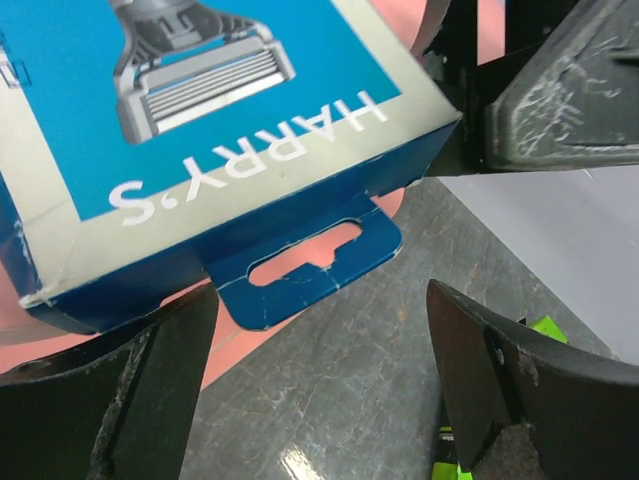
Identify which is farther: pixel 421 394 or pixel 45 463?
pixel 421 394

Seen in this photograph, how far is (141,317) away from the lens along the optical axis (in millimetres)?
107

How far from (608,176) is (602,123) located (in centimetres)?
59.3

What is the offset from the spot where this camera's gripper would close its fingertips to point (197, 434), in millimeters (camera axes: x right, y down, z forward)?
(-131, 181, 254)

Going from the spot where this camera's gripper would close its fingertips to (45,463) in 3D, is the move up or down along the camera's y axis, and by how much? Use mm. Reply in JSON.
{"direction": "down", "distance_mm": 17}

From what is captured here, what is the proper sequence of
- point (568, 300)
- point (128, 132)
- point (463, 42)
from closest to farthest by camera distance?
point (128, 132), point (463, 42), point (568, 300)

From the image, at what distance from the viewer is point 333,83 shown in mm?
110

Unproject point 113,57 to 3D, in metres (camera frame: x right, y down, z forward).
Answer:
(-0.056, -0.048, 0.102)

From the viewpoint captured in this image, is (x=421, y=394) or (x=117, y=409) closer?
(x=117, y=409)

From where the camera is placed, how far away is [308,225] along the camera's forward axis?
11.3 centimetres

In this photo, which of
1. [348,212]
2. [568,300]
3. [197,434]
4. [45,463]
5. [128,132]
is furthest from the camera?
[568,300]

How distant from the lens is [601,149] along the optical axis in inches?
3.37

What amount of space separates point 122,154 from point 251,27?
0.180ft

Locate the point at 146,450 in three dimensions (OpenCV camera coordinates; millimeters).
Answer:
(-42, 49, 90)

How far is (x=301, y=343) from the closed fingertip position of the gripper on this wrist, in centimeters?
35.5

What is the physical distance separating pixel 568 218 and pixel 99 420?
70.6 cm

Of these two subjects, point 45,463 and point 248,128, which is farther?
point 248,128

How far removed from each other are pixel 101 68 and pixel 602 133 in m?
0.12

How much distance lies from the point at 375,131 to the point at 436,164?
0.07 m

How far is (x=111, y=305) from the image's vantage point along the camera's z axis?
0.304ft

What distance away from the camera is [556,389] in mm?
64

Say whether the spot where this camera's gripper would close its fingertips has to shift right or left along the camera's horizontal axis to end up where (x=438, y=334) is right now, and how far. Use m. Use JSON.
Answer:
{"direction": "right", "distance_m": 0.040}

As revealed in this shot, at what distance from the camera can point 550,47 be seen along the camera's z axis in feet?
0.27

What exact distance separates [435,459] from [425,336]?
154 mm

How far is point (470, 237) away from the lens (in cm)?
67.3

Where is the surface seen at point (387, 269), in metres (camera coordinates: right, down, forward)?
(0.093, 0.042, 0.584)

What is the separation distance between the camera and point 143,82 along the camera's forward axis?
101mm
